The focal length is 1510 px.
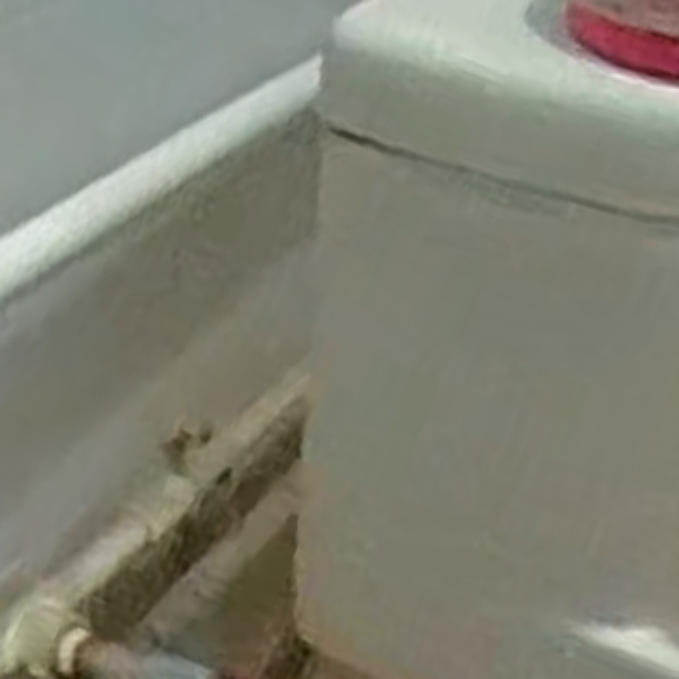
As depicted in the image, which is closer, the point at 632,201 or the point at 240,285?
the point at 632,201

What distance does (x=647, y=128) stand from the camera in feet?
1.662

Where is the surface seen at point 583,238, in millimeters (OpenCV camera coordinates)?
(86, -36, 538)

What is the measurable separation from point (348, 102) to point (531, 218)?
7.9cm

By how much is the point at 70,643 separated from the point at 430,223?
31.2 cm

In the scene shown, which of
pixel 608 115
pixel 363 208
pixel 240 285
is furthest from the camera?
pixel 240 285

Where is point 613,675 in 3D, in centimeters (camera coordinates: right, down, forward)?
(10.6, 13.1, 59.6)

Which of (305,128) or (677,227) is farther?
(305,128)

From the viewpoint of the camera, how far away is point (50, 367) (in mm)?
873

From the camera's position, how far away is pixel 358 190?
1.855ft

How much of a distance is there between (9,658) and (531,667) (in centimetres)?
26.7

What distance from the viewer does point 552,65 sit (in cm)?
52.1

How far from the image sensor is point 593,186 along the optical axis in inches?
20.36

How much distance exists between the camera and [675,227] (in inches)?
20.55

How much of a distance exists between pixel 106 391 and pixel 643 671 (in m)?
0.404

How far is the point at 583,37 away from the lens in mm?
518

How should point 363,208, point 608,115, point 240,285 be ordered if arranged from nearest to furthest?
point 608,115
point 363,208
point 240,285

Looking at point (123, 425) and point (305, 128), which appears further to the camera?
point (123, 425)

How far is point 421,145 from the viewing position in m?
0.534

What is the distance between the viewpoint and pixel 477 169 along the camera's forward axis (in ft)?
1.740

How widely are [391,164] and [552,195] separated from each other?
6.0cm

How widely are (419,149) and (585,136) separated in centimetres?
5.9

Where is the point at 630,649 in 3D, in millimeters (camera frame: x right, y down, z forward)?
(111, 119, 587)
